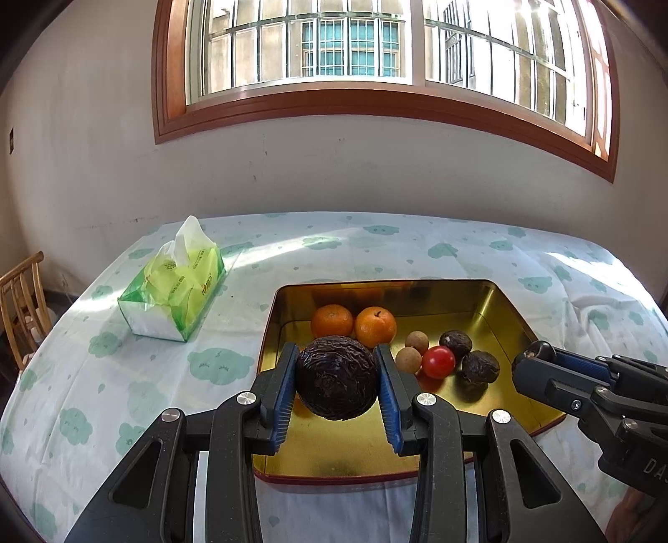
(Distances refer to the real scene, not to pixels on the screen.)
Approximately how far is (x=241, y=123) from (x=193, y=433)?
68.9cm

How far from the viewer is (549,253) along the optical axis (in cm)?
41.3

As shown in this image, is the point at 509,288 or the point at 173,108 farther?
the point at 173,108

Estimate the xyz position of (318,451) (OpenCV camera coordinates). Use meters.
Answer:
(-0.013, 0.124, 0.160)

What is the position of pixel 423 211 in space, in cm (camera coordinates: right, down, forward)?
(23.0, -18.9, 63.1)

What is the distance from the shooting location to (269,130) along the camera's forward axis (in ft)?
1.801

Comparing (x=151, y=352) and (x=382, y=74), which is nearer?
(x=151, y=352)

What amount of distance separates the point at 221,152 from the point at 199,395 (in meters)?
0.629

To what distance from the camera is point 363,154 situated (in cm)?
57.0

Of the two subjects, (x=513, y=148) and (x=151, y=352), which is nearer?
(x=151, y=352)

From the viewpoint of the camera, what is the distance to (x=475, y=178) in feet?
1.841

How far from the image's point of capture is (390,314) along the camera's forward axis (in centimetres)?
23.8

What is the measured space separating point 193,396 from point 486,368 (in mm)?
258

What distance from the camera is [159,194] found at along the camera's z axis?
65.5 centimetres

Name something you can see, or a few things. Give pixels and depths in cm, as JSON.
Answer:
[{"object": "shiny red cherry tomato", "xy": [437, 362], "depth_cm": 20.0}, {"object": "white cloud-print tablecloth", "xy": [146, 376], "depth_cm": 19.9}, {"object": "golden rectangular metal tin", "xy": [507, 305], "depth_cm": 22.0}, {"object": "green plastic tissue pack", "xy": [175, 288], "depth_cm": 23.9}]

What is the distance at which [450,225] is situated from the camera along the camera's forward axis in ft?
1.639

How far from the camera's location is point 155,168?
1.984 ft

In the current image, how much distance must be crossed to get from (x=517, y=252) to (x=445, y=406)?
47.2 centimetres
